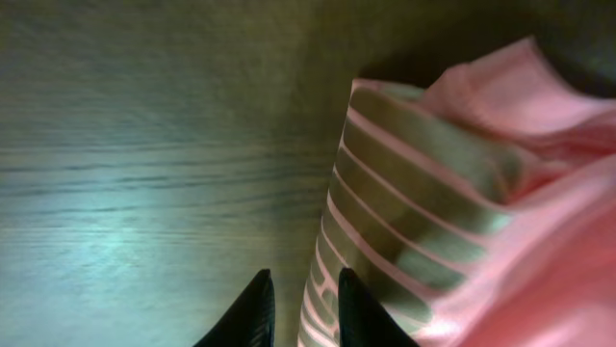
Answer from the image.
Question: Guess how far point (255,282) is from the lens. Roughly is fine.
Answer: 8 centimeters

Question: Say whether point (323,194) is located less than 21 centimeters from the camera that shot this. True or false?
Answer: True

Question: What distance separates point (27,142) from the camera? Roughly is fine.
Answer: 12 centimeters

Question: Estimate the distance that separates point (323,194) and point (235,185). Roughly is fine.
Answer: 4 centimeters

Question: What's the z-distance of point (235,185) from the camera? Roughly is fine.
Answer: 13 centimeters

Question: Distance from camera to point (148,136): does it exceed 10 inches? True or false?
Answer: False

